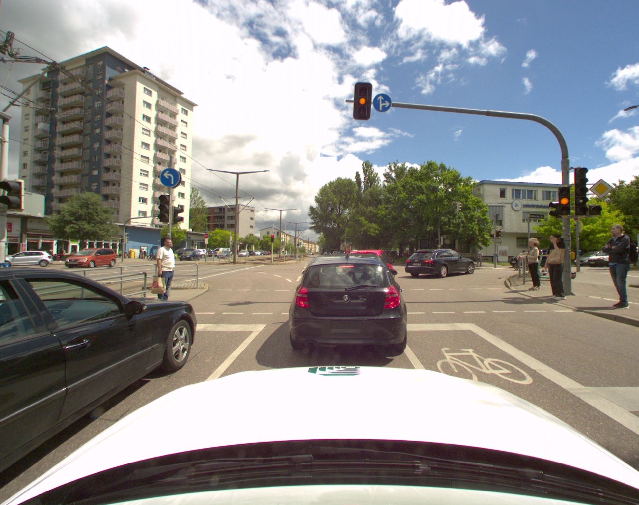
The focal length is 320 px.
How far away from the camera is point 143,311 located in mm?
3321

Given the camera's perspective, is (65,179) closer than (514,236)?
No

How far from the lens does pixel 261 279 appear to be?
52.2ft

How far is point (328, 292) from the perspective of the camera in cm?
428

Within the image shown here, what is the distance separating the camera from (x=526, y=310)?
23.5 ft

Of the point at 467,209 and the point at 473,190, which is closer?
the point at 467,209

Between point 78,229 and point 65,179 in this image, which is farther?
point 65,179

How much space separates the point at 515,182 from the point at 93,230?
56356 millimetres

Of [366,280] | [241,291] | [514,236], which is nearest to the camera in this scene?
[366,280]

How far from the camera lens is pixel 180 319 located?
424cm

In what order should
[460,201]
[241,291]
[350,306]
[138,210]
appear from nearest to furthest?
[350,306]
[241,291]
[460,201]
[138,210]

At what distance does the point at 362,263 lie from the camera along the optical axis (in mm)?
4322

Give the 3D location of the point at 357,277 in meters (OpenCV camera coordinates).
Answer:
(0.68, 0.42, 5.54)

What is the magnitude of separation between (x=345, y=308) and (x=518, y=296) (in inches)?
295

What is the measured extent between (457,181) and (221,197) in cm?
2595

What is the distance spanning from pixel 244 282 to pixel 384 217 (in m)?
33.9

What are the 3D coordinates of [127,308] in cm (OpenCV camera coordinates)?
(-192, 55, 330)

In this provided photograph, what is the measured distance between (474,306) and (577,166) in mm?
5127

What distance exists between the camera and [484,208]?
118ft

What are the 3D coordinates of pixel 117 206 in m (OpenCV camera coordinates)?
(-39.56, -8.89, 64.00)

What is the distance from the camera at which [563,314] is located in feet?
22.3

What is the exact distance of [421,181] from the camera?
37865mm

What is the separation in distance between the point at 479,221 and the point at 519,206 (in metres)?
9.47
